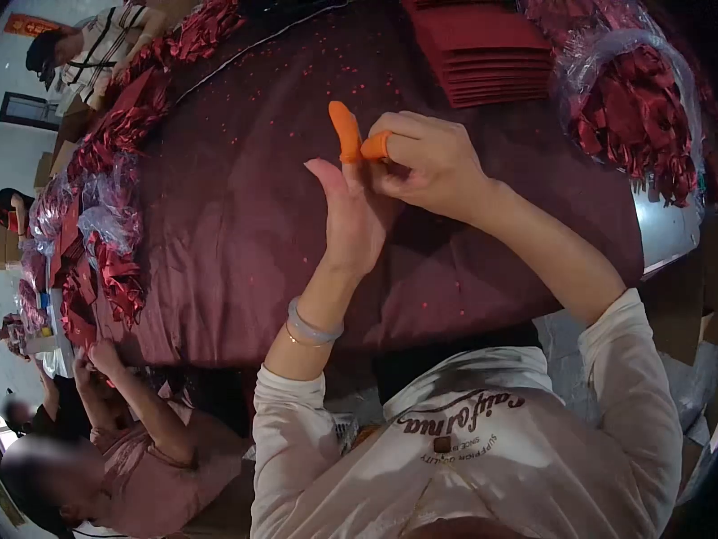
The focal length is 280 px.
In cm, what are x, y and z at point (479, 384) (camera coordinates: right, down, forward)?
(19.9, 18.2, 38.6)

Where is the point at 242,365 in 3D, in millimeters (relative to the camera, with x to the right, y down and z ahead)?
(-183, 153, 390)

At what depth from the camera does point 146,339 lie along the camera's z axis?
45.7cm

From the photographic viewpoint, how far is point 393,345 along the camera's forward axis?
32.5cm

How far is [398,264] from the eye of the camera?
304mm

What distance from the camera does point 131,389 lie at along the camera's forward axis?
0.436 meters

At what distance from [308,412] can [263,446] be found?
0.230 ft

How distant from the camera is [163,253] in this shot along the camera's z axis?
431mm

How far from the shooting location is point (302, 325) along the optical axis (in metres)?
0.281

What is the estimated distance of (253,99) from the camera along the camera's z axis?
36.3cm

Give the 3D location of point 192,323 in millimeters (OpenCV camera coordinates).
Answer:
(-282, 92, 402)

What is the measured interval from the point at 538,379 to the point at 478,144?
36.5cm

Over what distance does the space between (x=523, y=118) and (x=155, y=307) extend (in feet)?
2.286

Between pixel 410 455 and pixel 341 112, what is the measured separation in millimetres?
326

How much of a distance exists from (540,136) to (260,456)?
1.652 ft

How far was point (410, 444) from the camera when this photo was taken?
24.0 centimetres

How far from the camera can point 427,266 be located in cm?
30.3
